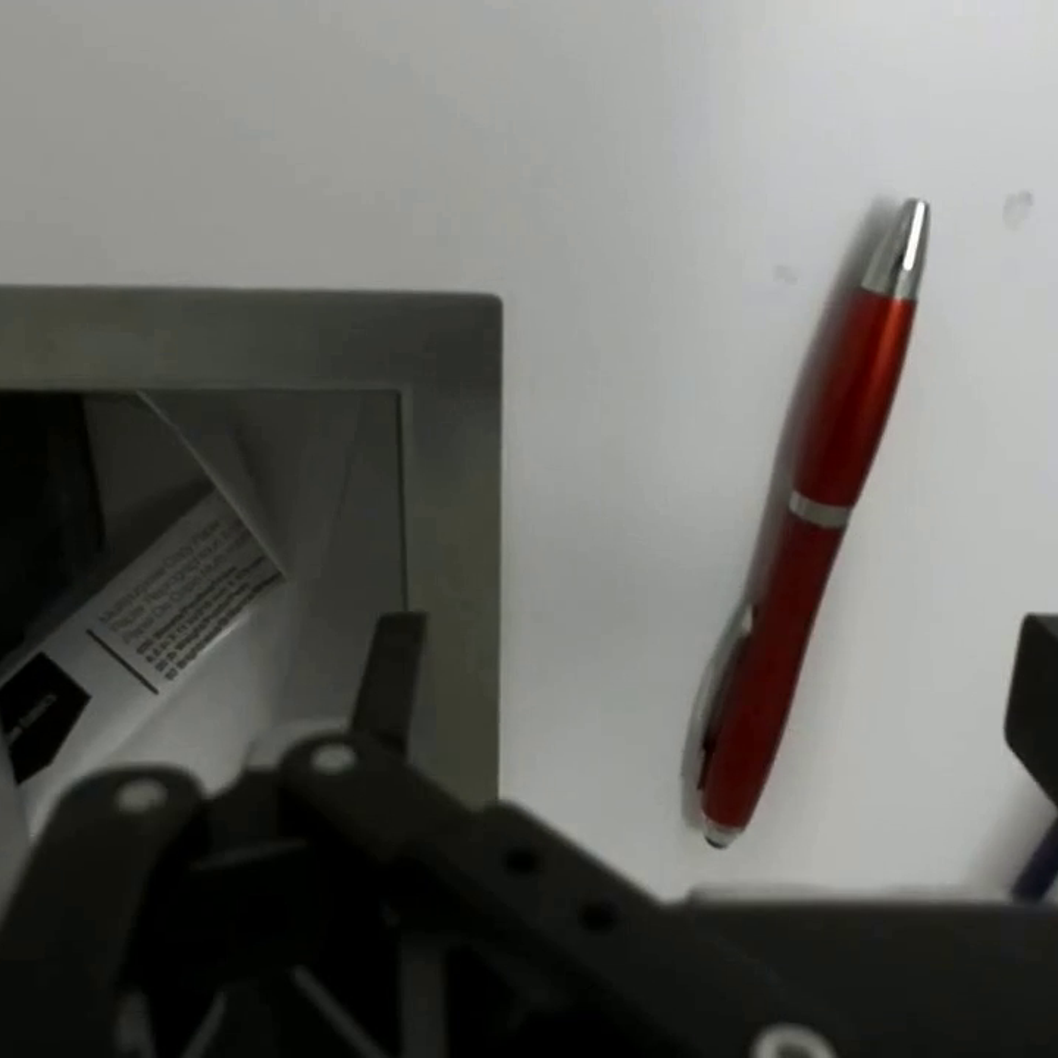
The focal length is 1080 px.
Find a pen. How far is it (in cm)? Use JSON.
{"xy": [842, 423], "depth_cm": 18.8}
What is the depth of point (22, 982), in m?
0.084
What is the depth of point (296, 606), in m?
0.398
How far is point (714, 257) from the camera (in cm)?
18.6
